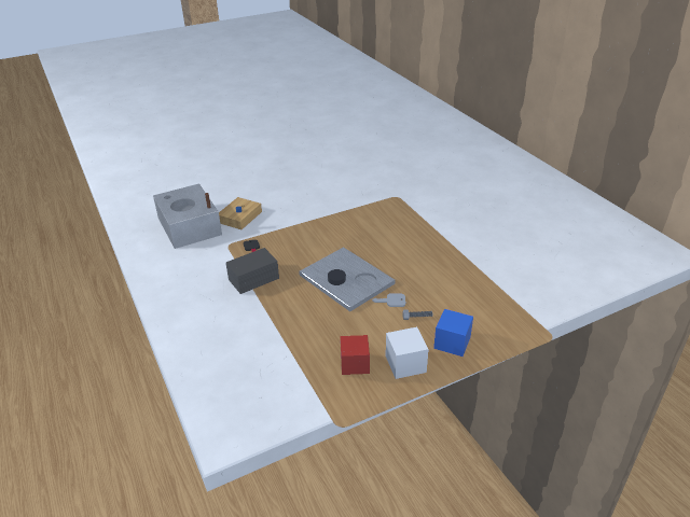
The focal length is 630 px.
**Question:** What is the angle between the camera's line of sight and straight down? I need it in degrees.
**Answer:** 53 deg

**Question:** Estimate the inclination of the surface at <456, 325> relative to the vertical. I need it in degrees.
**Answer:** 89 deg

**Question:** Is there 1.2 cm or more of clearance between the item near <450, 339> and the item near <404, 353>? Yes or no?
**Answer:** Yes

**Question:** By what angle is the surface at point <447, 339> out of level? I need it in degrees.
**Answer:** 90 deg

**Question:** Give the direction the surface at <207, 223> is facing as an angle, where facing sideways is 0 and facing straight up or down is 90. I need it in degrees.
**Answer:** 0 deg

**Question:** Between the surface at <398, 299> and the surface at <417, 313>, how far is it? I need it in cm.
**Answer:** 4.4 cm

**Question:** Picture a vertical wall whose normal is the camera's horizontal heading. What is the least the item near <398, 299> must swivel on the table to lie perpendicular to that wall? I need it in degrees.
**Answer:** 88 deg

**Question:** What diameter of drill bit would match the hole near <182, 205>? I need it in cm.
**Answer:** 4.1 cm

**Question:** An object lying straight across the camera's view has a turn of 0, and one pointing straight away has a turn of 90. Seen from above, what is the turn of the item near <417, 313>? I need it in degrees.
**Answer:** 3 deg

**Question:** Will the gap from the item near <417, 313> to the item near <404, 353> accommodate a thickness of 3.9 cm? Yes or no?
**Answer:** Yes

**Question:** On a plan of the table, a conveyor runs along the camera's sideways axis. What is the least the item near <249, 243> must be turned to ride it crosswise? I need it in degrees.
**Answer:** 17 deg

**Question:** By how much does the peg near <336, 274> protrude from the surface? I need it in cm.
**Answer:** 0.9 cm

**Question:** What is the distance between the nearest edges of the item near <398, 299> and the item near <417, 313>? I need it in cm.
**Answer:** 1.7 cm

